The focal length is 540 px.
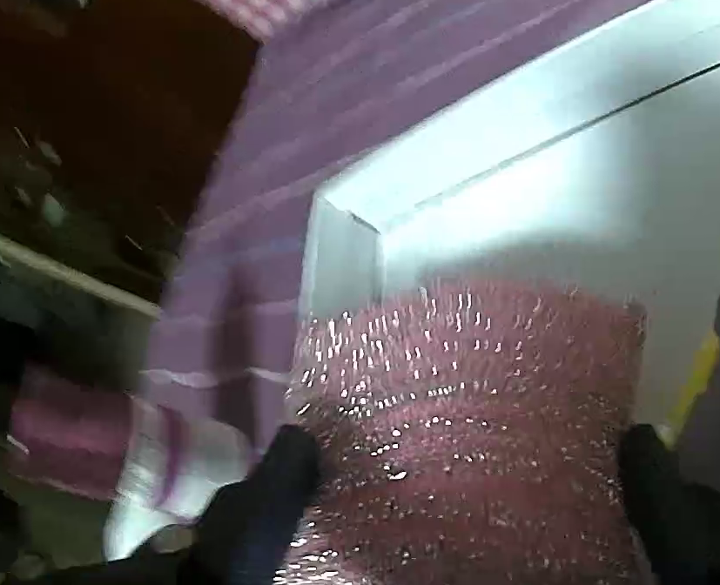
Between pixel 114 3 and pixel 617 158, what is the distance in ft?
2.006

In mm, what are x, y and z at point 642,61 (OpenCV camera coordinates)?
(93, -80, 151)

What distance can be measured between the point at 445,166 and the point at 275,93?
309mm

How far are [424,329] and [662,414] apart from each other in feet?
0.230

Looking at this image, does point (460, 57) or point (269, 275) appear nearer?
point (460, 57)

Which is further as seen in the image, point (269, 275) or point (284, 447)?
point (269, 275)

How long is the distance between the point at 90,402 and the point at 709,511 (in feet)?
0.790

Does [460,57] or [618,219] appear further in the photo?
[460,57]

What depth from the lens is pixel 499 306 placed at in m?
0.127

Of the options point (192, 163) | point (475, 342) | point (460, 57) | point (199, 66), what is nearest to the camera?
point (475, 342)

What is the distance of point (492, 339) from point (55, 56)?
80.4 centimetres

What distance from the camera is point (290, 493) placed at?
9.7cm

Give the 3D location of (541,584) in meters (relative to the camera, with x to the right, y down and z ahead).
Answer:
(0.034, 0.059, 0.091)

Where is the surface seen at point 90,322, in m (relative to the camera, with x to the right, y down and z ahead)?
(-1.674, 0.175, 2.987)

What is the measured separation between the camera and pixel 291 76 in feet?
1.495

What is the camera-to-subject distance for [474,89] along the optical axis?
9.73 inches

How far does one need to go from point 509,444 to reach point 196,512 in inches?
7.94

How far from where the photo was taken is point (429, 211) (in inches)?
9.06

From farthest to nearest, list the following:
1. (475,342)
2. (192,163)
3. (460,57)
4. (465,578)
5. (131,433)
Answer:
(192,163) → (460,57) → (131,433) → (475,342) → (465,578)

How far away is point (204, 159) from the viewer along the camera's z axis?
34.69 inches

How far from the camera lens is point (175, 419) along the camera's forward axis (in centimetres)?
25.5

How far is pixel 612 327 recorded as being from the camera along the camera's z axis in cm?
11.9

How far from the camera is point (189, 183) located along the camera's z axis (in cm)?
98.7
